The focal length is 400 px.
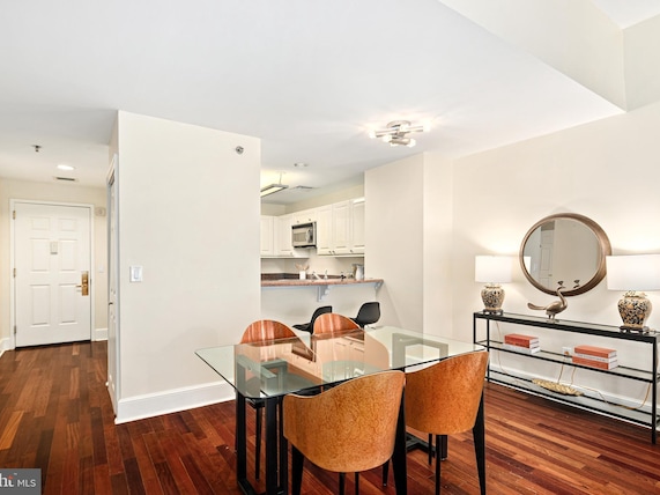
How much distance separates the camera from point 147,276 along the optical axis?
3156 mm

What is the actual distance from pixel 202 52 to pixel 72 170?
3.77 metres

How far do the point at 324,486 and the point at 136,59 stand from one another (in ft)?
8.63

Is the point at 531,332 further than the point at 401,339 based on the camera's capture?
Yes

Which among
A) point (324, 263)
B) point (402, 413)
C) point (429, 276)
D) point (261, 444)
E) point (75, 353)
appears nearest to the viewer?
point (402, 413)

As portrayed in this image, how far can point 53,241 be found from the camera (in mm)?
5842

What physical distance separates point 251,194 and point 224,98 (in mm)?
1029

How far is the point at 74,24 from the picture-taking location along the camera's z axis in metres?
1.94

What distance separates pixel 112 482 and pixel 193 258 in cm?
168

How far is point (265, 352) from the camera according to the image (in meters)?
2.47

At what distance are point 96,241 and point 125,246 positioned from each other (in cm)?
366

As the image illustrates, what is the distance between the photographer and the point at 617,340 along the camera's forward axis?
3.17 meters

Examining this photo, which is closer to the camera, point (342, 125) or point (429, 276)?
point (342, 125)

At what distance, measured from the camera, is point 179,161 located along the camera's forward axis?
3311mm

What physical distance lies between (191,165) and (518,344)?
3.28 metres

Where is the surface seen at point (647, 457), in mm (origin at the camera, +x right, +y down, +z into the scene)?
(1998, 1319, 2489)

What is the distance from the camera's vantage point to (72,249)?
5971mm

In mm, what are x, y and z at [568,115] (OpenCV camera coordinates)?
(1891, -1051, 3146)

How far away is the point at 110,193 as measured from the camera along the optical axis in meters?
3.66

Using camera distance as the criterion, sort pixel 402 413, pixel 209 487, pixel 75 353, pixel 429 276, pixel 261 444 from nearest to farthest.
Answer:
pixel 402 413
pixel 209 487
pixel 261 444
pixel 429 276
pixel 75 353

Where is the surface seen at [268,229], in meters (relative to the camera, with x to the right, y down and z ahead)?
(-1.12, -0.33, 7.25)

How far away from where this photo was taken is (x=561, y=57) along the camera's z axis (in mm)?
2473

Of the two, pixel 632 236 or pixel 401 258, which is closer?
pixel 632 236
